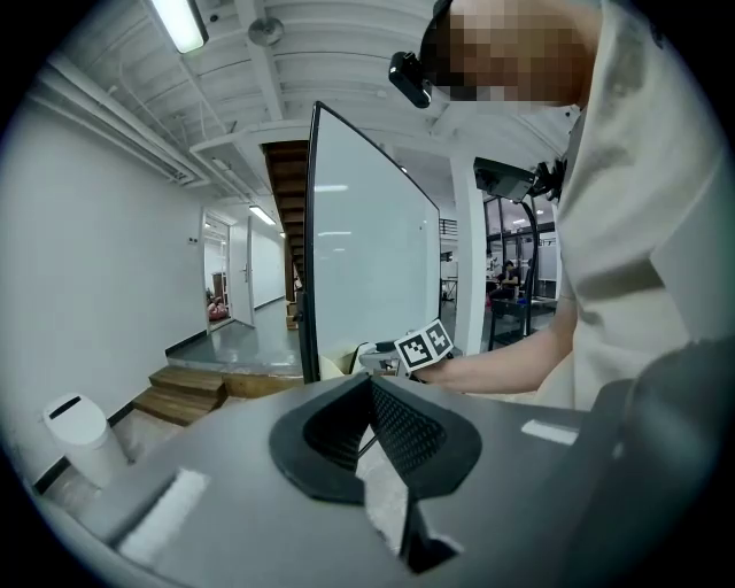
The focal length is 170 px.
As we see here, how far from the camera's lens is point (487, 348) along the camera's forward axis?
6.757 ft

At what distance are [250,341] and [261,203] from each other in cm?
268.8

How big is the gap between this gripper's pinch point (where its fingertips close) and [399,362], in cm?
24.2

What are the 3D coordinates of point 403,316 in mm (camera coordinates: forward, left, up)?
(825, -180, -125)

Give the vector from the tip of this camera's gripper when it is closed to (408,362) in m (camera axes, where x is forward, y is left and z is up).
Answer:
(0.202, -0.072, -0.084)

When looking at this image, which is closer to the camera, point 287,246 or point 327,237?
point 327,237

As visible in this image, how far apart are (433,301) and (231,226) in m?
3.990

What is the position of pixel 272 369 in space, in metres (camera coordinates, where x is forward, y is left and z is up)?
(1.518, 0.932, -0.784)

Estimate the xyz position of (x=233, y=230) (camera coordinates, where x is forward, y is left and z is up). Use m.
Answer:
(2.937, 2.716, 1.240)

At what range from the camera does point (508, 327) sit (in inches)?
111.71

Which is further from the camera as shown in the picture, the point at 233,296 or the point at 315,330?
the point at 233,296

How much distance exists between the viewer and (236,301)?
3032mm

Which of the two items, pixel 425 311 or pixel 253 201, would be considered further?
pixel 253 201

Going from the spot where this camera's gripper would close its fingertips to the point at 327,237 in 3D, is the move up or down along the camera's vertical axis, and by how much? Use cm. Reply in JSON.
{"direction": "up", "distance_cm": 19.5}

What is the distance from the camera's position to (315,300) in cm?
42.1

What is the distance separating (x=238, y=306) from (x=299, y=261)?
5.082 feet

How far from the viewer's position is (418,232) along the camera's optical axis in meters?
0.944

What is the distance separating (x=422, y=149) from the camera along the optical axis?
5.375 feet

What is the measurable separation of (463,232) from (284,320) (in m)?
3.423

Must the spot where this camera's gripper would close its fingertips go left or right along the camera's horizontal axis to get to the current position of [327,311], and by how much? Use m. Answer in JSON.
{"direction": "left", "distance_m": 0.111}

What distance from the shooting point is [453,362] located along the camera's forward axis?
0.999 feet

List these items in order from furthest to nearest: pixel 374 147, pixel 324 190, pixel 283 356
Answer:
pixel 283 356
pixel 374 147
pixel 324 190

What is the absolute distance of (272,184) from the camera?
1951 millimetres

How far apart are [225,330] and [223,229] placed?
2116 mm

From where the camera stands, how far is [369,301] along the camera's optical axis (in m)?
0.595

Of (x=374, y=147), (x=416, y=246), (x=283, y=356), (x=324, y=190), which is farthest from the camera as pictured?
(x=283, y=356)

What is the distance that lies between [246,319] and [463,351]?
3.627 meters
